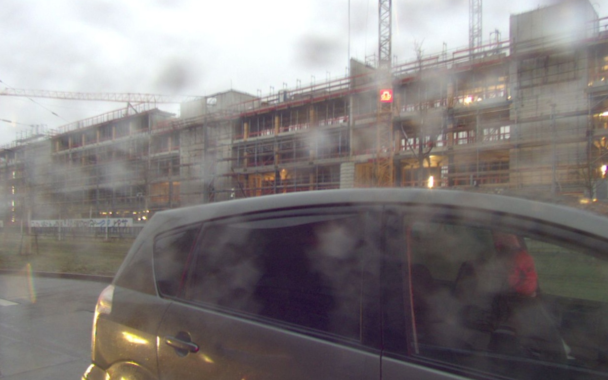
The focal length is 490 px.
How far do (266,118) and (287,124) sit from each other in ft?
10.4

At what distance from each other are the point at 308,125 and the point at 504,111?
2100 centimetres

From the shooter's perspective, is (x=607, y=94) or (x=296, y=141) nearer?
(x=607, y=94)

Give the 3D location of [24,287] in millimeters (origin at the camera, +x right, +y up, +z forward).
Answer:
(-6519, -2195, 10976)

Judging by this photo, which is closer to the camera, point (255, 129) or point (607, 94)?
point (607, 94)

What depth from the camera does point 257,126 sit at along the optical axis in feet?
228

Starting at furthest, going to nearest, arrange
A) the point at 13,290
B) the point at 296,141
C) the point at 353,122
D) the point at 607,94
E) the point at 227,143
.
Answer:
the point at 227,143 → the point at 296,141 → the point at 353,122 → the point at 607,94 → the point at 13,290

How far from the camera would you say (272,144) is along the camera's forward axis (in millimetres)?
62488

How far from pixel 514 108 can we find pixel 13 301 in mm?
43238

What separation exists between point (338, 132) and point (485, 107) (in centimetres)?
1562

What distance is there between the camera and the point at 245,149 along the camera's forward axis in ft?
210

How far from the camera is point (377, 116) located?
48.0 metres

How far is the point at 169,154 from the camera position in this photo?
74102 mm

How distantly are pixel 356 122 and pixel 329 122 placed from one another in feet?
12.2

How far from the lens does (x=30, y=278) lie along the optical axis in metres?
12.7

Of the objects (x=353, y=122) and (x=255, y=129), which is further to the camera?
(x=255, y=129)

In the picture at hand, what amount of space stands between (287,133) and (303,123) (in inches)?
330

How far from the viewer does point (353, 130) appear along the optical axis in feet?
178

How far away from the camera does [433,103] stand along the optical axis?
412 inches

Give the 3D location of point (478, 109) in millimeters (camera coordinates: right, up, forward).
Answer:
(15499, 6904, 45901)

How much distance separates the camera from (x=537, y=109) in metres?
43.0

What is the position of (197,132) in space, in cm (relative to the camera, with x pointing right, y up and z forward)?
(-1533, 805, 7023)

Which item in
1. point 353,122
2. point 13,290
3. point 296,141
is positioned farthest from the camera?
point 296,141
